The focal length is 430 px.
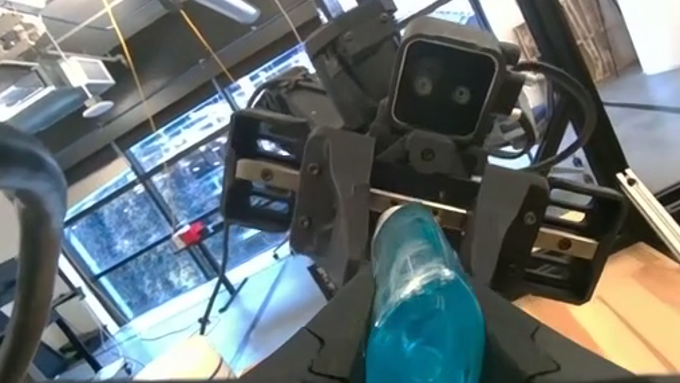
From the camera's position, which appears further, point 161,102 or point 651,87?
point 161,102

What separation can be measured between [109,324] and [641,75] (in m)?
6.387

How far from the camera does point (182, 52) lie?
4682 mm

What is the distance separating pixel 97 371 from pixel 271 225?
16.301ft

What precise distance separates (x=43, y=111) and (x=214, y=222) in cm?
190.1

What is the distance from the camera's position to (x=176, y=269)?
5.208 metres

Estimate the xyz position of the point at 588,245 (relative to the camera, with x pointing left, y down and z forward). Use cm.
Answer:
(-11.5, 2.5, 19.0)

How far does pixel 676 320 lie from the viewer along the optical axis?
424 millimetres

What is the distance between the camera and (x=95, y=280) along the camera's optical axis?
5.284m

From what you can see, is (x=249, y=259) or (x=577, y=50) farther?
(x=249, y=259)

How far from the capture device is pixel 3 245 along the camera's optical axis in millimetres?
4755

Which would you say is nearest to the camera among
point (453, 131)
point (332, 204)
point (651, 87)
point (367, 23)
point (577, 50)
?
point (332, 204)

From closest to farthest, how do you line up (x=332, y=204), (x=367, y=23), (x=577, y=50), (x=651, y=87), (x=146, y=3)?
(x=332, y=204), (x=367, y=23), (x=577, y=50), (x=651, y=87), (x=146, y=3)

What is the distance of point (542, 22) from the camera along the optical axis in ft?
1.724

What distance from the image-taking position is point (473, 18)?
4.576m

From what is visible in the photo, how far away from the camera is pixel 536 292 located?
0.198 m

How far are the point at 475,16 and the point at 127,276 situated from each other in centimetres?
493.9

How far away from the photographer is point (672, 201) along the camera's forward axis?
1.912ft

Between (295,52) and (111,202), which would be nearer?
(295,52)

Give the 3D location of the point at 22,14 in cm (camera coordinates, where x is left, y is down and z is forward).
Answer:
(242.9, -135.8, 352.9)

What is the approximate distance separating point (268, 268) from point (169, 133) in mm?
1861

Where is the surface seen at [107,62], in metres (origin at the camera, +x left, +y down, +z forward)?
(2.458, -1.370, 4.815)

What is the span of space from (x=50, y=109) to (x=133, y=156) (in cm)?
88.9
